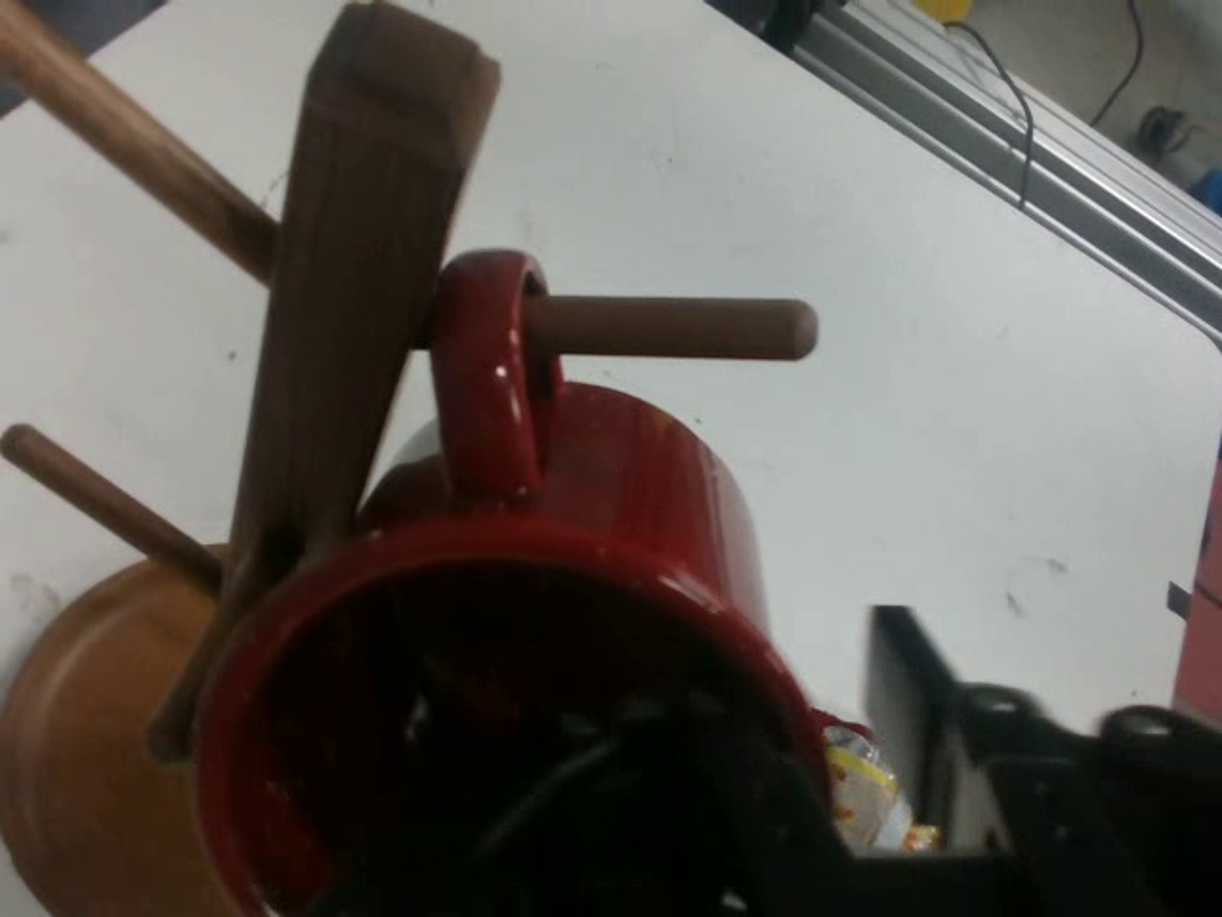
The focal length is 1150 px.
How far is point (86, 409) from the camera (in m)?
0.451
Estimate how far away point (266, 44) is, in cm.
56.9
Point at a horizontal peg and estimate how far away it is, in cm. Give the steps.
Pixel: (669, 325)
Endpoints: (529, 328), (818, 328)
Span in pixels = 818 - 529 = 289 px
Actual span ≈ 4.3 cm
Distance from the camera = focal length · actual span / span in pixels = 1150 · 4.3 / 289 = 17.1 cm
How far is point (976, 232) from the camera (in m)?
0.683
